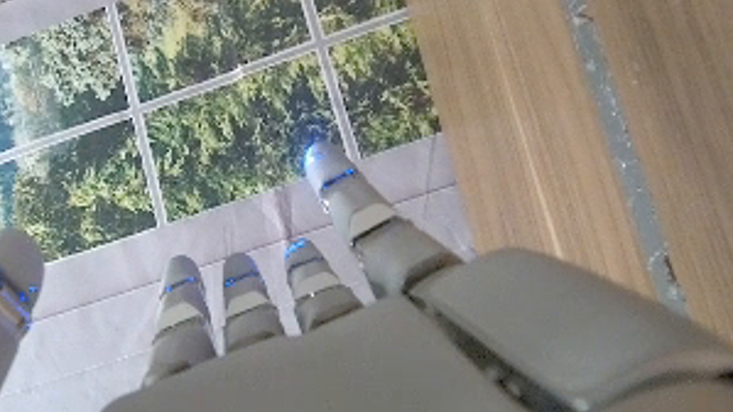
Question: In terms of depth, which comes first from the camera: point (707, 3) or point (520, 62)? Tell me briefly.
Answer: Comparing point (707, 3) and point (520, 62), the smaller distance from the camera belongs to point (707, 3).

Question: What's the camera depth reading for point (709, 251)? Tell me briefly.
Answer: Point (709, 251) is at a depth of 9.9 inches.

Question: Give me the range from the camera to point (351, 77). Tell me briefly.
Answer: The camera is separated from point (351, 77) by 21.8 inches.

